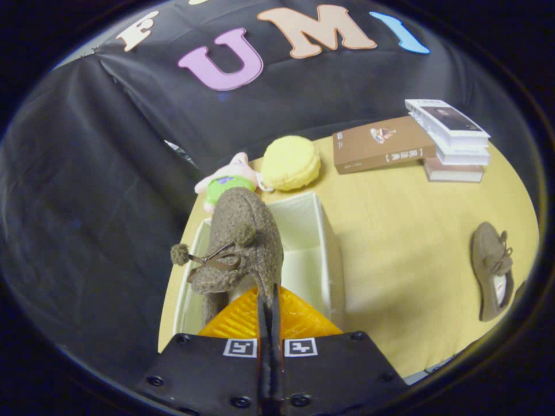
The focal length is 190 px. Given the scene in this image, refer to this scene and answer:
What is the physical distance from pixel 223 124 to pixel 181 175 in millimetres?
332

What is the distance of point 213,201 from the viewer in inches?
19.83

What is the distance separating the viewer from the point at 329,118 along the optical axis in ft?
2.233

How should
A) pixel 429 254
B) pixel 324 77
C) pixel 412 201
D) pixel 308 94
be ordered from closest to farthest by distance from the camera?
1. pixel 429 254
2. pixel 412 201
3. pixel 324 77
4. pixel 308 94

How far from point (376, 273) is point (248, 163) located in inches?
23.96

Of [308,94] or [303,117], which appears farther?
[303,117]

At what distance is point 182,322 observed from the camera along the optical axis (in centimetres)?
18.9

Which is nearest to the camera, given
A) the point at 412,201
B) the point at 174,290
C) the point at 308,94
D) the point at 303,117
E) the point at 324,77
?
the point at 412,201

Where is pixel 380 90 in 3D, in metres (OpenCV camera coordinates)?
(0.406, -0.531, 0.515)

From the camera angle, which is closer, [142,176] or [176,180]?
[142,176]

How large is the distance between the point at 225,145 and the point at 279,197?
0.500 m

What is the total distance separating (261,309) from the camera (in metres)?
0.103

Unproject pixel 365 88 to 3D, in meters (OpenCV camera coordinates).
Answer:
(0.342, -0.531, 0.525)

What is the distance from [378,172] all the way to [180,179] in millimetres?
794

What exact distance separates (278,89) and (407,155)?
0.541 m

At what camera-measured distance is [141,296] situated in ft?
1.450

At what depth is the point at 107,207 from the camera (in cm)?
43.3

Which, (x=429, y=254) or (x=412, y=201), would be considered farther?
(x=412, y=201)

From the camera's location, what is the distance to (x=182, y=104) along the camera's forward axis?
639 millimetres

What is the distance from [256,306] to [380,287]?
0.884ft

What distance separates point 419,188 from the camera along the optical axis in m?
0.344

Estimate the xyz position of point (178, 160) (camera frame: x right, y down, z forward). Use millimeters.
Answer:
(-475, -268, 808)

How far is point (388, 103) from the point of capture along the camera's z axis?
0.554 meters
